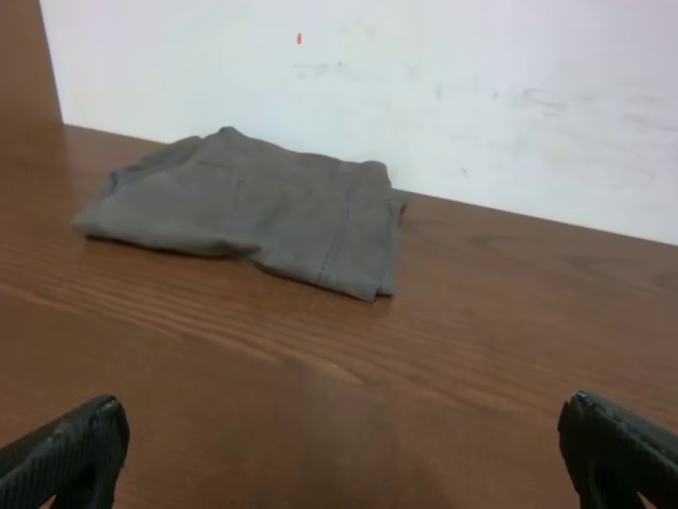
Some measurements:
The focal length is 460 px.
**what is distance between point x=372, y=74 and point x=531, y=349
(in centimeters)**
35.2

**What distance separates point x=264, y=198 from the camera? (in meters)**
0.487

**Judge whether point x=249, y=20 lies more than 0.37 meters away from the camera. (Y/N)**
Y

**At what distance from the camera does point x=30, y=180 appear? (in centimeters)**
51.5

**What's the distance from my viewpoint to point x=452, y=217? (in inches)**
21.9

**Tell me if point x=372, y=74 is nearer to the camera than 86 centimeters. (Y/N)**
Y

